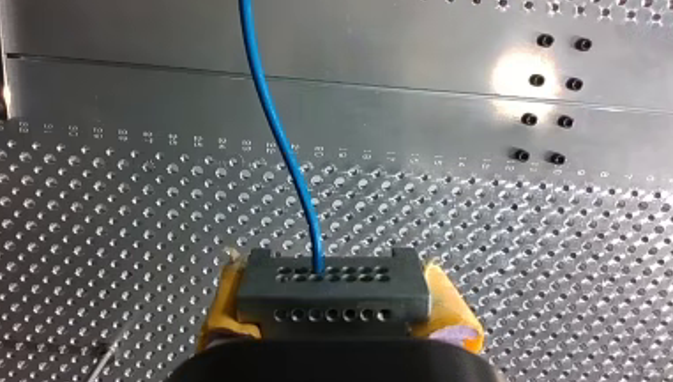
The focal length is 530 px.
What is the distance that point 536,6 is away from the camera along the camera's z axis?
414 millimetres

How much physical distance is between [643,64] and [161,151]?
391 millimetres

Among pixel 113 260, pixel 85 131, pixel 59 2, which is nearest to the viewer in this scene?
pixel 59 2

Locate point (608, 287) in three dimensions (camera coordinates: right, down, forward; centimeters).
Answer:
(24.4, 8.7, 48.2)

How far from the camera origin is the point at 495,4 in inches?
16.24

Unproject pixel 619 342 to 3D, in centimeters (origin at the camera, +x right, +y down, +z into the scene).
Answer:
(26.3, 14.1, 49.9)

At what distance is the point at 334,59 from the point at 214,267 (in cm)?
20.6

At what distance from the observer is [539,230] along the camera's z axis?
0.465 metres

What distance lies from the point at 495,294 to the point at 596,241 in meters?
0.097

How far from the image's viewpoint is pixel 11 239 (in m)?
0.452

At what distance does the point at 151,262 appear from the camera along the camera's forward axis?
463 millimetres

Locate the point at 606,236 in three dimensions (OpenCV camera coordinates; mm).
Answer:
(234, 39, 468)

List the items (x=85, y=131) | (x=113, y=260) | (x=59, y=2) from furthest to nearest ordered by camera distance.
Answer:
1. (x=113, y=260)
2. (x=85, y=131)
3. (x=59, y=2)

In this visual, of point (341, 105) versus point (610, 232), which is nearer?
point (341, 105)

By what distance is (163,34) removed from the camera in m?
0.411

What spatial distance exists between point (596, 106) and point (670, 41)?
0.071m

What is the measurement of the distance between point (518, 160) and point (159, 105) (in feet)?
0.971

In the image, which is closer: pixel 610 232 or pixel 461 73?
pixel 461 73

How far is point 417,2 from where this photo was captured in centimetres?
41.0

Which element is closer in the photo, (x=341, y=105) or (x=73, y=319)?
(x=341, y=105)

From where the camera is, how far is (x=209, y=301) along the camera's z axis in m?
0.475

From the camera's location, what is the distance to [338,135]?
17.19 inches

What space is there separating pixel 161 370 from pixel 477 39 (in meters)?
0.402
